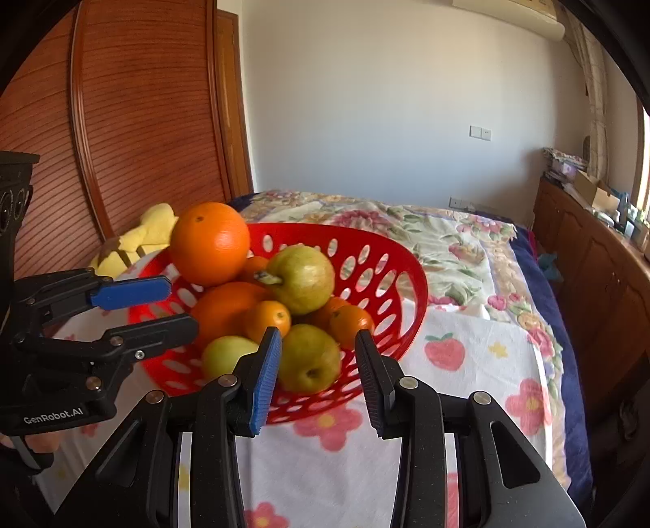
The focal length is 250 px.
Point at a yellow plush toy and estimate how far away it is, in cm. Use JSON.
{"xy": [142, 240], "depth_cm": 58.0}
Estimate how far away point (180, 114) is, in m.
0.793
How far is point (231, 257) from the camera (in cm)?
20.6
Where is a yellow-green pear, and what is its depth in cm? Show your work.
Position in the image: (302, 278)
Endpoints: (277, 253), (326, 302)
Apparent size = sqrt((326 - 277)^2 + (302 - 253)^2) = 69 px
Actual size: about 5.6 cm
Depth = focal length * actual size / apparent size = 250 * 5.6 / 69 = 20.3 cm
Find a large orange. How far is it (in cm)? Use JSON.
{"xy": [209, 244], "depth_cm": 19.1}
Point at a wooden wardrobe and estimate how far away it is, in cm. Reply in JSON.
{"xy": [122, 141], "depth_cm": 59.0}
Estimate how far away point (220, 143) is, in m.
1.065
